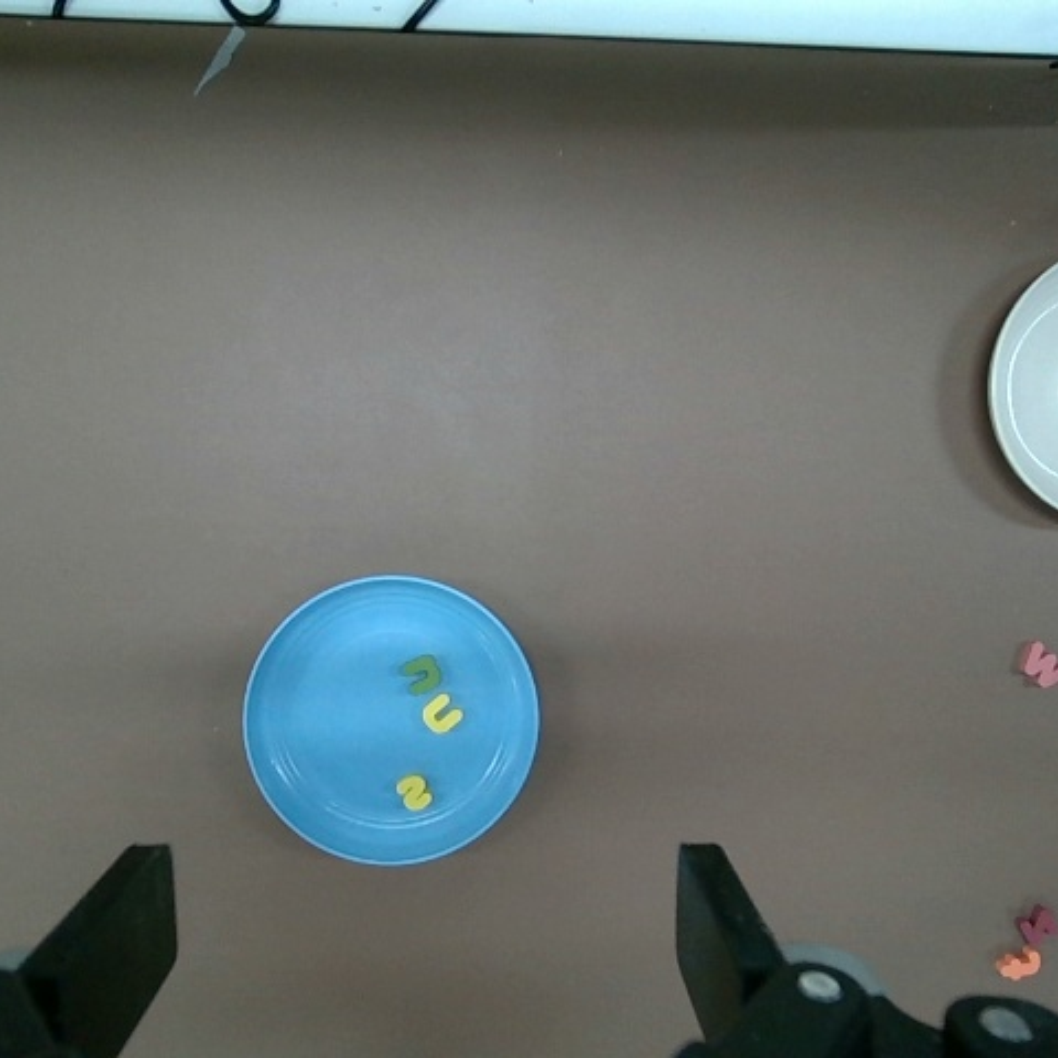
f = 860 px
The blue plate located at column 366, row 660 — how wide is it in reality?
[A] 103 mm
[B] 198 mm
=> [B]
